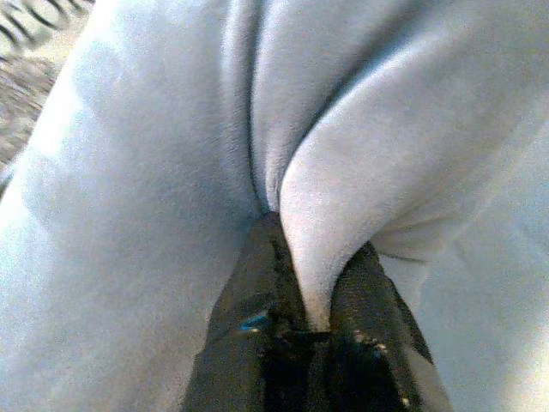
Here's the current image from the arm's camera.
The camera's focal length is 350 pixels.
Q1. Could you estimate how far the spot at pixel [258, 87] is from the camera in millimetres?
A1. 79 mm

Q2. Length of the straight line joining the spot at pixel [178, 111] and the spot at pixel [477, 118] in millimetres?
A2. 67 mm

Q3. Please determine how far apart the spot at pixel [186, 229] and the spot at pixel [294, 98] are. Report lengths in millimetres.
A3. 45 mm

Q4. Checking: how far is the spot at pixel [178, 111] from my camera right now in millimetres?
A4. 89 mm

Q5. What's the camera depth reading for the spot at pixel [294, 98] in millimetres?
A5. 75 mm

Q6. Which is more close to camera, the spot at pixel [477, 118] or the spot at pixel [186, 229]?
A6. the spot at pixel [477, 118]

